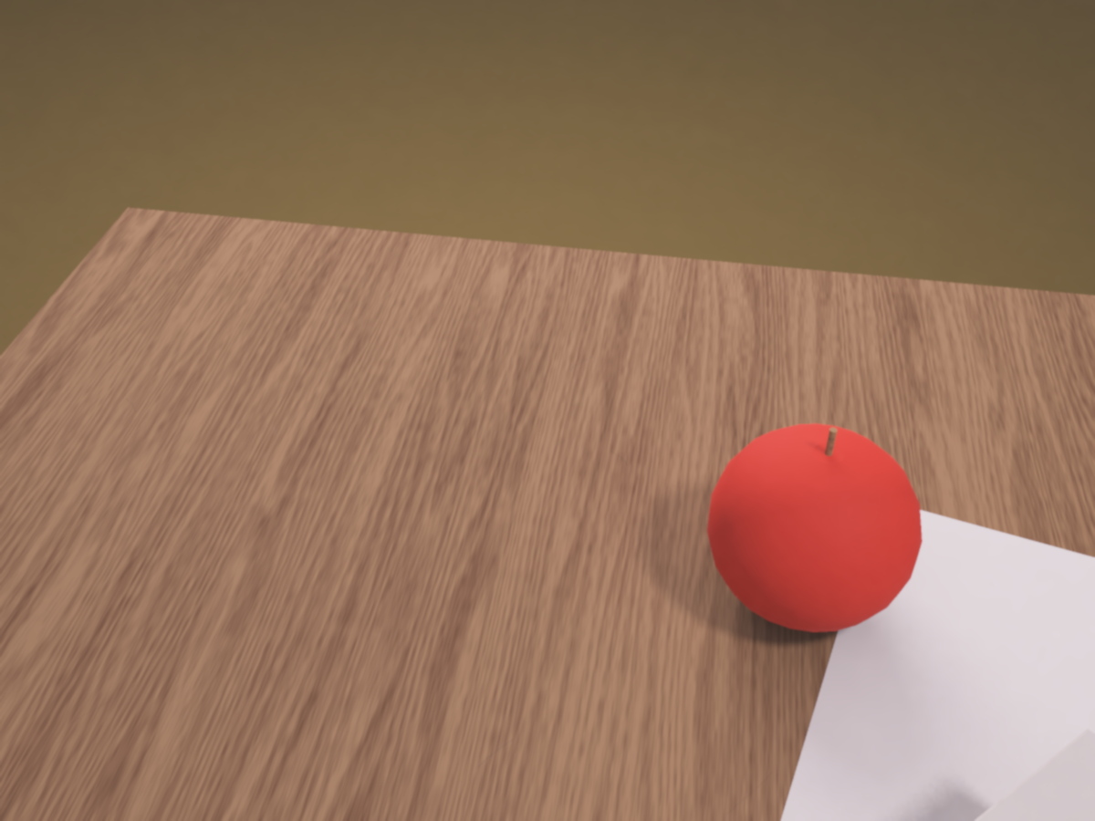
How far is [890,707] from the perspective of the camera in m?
0.398

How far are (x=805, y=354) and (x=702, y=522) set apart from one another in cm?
12.5

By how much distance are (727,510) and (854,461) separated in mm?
44

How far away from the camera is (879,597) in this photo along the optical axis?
1.285 ft

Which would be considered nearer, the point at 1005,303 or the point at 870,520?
the point at 870,520

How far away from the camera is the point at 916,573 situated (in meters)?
0.446

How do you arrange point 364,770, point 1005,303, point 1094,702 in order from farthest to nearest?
point 1005,303 > point 1094,702 > point 364,770

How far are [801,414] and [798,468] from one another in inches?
5.14

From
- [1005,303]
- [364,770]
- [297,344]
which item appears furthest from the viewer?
[1005,303]

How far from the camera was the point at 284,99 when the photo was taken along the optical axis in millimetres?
2263

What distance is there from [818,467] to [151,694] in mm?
231

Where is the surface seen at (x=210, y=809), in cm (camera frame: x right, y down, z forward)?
(-10.2, 12.1, 36.5)

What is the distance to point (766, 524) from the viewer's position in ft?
1.272

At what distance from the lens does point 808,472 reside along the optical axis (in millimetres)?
390

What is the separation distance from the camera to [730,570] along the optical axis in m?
0.403

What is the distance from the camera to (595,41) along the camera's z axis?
8.223ft

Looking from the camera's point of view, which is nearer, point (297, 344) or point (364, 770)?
point (364, 770)

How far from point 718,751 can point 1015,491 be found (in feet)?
0.596

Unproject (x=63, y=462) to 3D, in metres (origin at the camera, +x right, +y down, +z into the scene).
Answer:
(-0.196, 0.021, 0.487)

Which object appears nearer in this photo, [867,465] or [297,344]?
[867,465]

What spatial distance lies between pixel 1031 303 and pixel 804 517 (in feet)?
0.890

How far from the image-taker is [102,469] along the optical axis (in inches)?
19.07

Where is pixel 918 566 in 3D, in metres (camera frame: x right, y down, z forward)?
(0.138, 0.058, 0.449)
